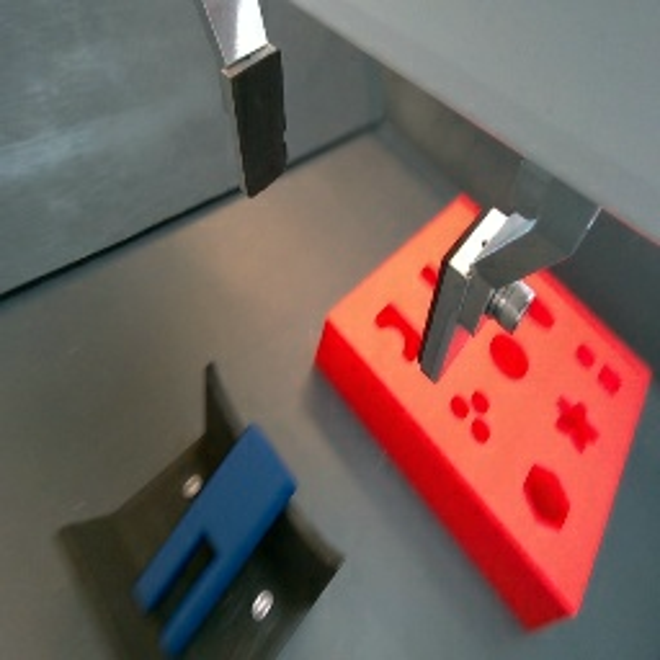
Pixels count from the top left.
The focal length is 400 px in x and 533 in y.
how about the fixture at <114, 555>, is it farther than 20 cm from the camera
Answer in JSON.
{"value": true}
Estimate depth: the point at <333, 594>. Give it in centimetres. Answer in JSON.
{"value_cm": 27.7}
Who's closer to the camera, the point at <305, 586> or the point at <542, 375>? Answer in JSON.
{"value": "point at <305, 586>"}
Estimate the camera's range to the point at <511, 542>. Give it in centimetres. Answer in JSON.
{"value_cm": 27.3}
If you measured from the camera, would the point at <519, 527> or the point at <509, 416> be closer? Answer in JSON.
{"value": "point at <519, 527>"}
